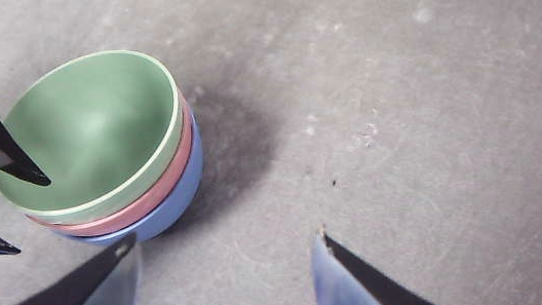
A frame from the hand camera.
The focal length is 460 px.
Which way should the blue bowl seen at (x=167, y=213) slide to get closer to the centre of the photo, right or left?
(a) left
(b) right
b
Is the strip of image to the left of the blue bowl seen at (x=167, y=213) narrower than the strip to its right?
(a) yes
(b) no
a
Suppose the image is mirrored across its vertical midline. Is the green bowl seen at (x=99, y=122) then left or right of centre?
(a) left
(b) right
b
